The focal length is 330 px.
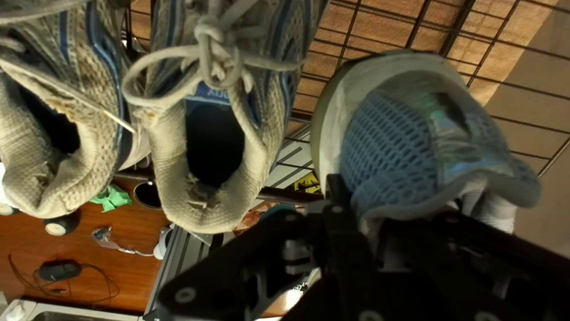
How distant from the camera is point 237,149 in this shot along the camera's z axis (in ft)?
0.768

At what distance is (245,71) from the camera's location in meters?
0.157

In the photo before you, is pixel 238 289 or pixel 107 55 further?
pixel 107 55

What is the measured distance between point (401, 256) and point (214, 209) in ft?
0.430

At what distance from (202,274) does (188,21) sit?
0.409 ft

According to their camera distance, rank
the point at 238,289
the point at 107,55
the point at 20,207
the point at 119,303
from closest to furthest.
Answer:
the point at 238,289, the point at 107,55, the point at 20,207, the point at 119,303

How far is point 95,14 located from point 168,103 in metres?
0.064

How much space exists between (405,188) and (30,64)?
0.172 meters

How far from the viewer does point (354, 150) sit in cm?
14.6

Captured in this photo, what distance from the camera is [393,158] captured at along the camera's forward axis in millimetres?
126

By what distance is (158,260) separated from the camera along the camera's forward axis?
86.5 cm

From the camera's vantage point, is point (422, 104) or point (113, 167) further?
point (113, 167)

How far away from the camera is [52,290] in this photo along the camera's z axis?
3.034 ft

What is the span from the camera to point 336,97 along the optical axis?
6.59 inches

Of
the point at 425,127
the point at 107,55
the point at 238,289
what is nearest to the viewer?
the point at 238,289

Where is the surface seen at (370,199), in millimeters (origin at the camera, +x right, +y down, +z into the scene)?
(31, 14, 124)

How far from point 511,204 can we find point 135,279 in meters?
0.984

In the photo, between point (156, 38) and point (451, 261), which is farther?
point (156, 38)

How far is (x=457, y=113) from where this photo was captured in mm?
124

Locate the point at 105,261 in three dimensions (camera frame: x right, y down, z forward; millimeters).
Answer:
(-478, 260, 857)

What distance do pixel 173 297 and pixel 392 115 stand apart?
0.343 ft

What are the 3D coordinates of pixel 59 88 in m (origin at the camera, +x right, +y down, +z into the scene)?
(-0.107, -0.034, 0.153)

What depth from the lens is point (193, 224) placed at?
204 millimetres
